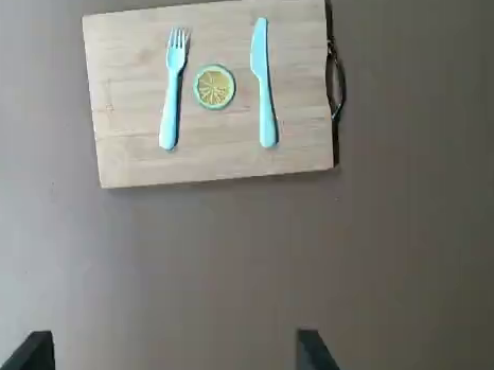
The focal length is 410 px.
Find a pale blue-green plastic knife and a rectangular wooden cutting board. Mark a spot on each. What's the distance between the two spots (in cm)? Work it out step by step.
Pale blue-green plastic knife: at (259, 40), depth: about 56.5 cm
Rectangular wooden cutting board: at (218, 146), depth: about 58.0 cm
Gap in the image plane: about 15.5 cm
Depth gap = 58.0 - 56.5 = 1.5 cm
Straight-line distance = sqrt(gap in the image plane^2 + depth gap^2) = sqrt(15.5^2 + 1.5^2) = 15.6 cm
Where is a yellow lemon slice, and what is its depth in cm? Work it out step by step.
Location: (214, 82)
Edges: (204, 106), (224, 67)
Apparent span = sqrt((224 - 204)^2 + (106 - 67)^2) = 44 px
True span: about 6.0 cm
Depth = focal length * true span / apparent span = 410 * 6.0 / 44 = 55.9 cm
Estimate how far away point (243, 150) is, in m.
0.580
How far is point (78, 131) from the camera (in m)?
0.595
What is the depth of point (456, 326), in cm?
61.0
